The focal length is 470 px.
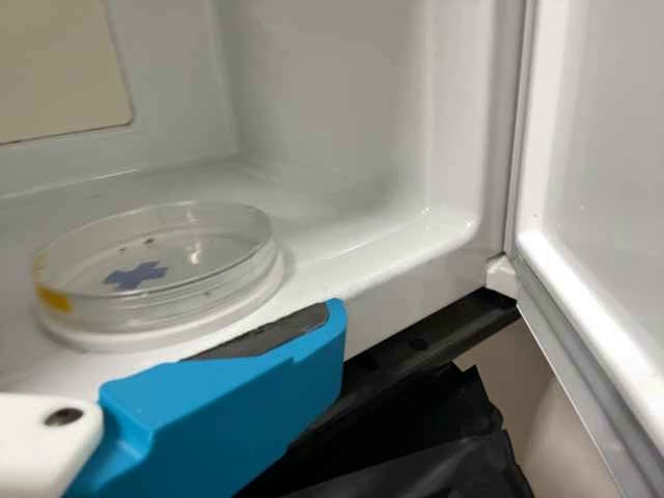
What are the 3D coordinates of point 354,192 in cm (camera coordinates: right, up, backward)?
(1.4, 3.5, -29.6)

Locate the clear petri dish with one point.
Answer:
(155, 264)

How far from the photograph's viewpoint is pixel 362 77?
261 mm

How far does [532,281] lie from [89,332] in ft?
0.587

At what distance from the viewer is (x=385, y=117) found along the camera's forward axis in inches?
10.13

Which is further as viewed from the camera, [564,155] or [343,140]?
[343,140]

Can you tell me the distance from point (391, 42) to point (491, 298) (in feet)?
0.465

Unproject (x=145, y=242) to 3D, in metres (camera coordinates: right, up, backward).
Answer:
(-0.092, 0.003, -0.233)

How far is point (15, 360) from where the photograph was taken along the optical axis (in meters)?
0.172

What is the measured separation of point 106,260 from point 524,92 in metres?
0.197

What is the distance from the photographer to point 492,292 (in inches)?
9.89

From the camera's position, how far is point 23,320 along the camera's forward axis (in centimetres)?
19.7

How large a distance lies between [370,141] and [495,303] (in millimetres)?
114

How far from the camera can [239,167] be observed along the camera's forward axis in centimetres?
37.9

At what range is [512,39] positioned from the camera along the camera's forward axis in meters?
0.191

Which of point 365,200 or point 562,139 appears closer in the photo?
point 562,139

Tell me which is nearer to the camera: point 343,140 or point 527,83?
point 527,83

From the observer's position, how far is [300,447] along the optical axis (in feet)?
0.654
